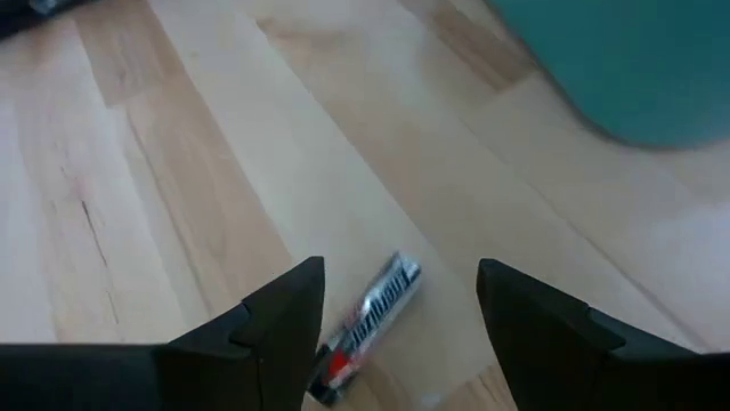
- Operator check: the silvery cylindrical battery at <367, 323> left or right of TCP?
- left
